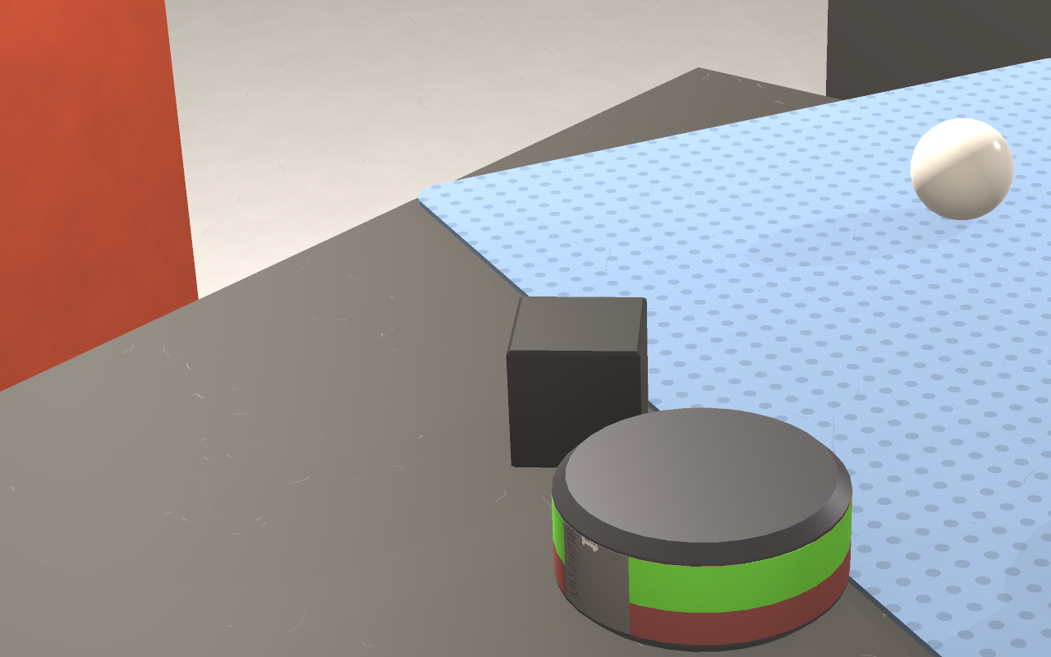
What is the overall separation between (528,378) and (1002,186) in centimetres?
25.1

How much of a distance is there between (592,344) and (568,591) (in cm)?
9.8

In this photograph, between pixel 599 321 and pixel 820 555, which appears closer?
pixel 820 555

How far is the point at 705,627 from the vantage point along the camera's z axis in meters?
0.591

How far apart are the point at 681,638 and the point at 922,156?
0.314m

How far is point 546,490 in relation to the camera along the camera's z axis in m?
0.686

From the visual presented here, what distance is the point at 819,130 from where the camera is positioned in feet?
3.131

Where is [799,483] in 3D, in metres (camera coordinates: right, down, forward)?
(0.077, 0.043, 0.611)

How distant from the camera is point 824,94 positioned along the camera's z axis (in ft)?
10.799

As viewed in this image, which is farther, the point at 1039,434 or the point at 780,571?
the point at 1039,434

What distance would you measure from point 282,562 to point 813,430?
0.180 meters

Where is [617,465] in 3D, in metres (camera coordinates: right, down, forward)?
(0.026, 0.039, 0.624)

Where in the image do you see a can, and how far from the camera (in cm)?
[702,529], 59.0 cm

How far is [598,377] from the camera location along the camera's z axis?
682 mm

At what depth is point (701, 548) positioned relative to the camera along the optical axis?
58.4cm

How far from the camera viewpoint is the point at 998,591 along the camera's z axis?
2.037 feet

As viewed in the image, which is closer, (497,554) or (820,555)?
(820,555)

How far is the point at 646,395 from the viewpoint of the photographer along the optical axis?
2.361ft
